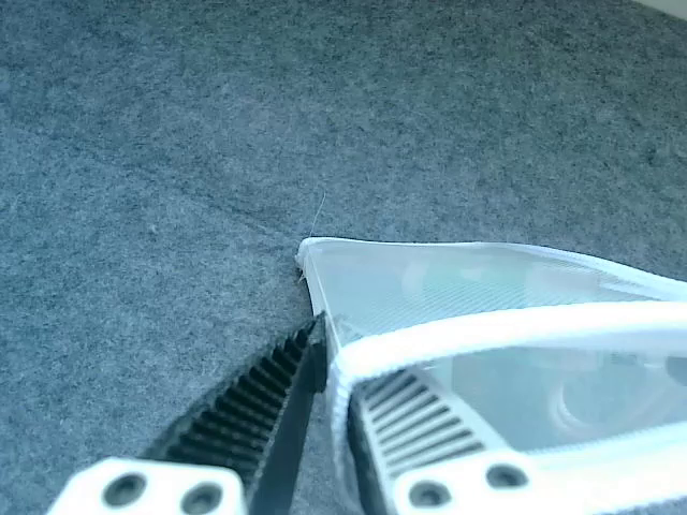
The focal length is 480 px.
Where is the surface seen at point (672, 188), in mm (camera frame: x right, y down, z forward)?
(226, -46, 333)

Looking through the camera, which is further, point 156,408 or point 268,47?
point 268,47

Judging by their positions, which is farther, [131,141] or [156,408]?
[131,141]

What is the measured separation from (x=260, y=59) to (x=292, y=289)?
0.17 meters

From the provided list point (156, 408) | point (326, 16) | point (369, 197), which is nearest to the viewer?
point (156, 408)

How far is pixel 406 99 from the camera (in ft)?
1.12

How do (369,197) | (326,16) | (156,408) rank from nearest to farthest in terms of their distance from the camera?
(156,408)
(369,197)
(326,16)

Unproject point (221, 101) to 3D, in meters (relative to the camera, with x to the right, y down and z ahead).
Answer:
(-0.083, -0.106, 0.333)

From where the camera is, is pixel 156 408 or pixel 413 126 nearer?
pixel 156 408

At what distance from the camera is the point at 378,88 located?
344 millimetres

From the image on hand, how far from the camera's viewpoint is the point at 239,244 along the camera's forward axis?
302 millimetres

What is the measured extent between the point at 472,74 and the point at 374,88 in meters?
0.07

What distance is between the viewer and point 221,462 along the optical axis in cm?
8.5

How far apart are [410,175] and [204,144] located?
0.454ft

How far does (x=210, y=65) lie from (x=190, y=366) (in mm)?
207

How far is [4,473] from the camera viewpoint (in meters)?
0.26

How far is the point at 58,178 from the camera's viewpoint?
0.31m

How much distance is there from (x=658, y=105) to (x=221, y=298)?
0.34m

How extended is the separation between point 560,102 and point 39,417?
15.24 inches

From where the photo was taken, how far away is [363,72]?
347mm

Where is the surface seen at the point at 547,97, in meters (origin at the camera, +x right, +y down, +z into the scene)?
(0.147, -0.114, 0.350)

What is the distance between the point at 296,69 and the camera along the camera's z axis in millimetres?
345

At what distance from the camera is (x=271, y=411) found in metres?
0.10
